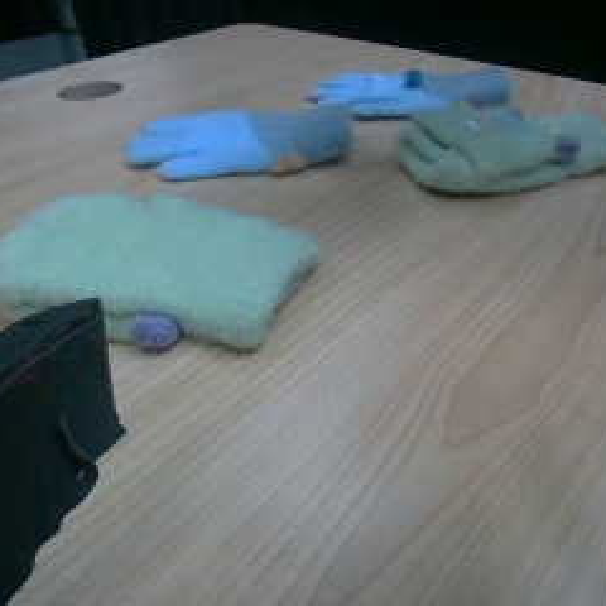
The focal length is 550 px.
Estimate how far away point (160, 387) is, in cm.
17.4
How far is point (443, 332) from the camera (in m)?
0.194
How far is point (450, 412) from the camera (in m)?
0.165
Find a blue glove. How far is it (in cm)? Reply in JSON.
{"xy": [236, 140], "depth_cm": 31.3}
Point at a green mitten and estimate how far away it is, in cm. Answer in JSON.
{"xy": [152, 266], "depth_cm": 19.9}
